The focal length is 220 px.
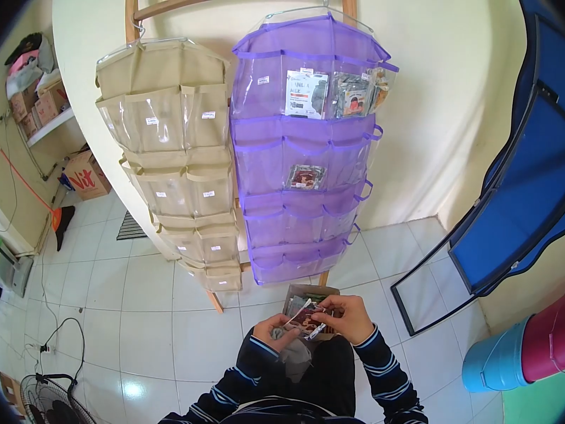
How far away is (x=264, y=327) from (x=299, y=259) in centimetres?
31.2

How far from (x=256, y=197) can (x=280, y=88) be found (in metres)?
0.248

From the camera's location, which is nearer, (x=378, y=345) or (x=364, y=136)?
(x=378, y=345)

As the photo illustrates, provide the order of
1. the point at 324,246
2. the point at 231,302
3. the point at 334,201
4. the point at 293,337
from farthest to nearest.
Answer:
the point at 231,302 > the point at 324,246 > the point at 334,201 > the point at 293,337

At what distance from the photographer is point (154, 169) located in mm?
373

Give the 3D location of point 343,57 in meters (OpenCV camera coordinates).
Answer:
(0.103, -0.267, 0.294)

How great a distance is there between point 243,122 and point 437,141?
0.725 meters

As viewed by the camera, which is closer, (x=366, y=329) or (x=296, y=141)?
(x=366, y=329)

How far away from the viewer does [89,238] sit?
0.981 meters

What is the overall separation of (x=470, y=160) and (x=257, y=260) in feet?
3.533

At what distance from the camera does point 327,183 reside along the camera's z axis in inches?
18.57

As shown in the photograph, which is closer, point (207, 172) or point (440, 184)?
point (207, 172)

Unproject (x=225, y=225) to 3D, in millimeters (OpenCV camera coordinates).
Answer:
(-136, 31, 504)

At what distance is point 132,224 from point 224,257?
0.901 metres

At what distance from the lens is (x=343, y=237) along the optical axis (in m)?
0.650

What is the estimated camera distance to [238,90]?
0.343 metres

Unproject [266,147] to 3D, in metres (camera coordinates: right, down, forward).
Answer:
(-0.030, -0.124, 0.404)

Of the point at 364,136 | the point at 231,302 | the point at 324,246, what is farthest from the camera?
the point at 231,302

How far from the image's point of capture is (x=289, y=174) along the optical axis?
46.3cm

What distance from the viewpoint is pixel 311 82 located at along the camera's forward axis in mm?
322

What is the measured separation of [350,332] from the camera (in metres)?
0.284

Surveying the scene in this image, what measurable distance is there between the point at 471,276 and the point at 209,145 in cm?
150.0

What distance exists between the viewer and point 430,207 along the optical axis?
0.990m
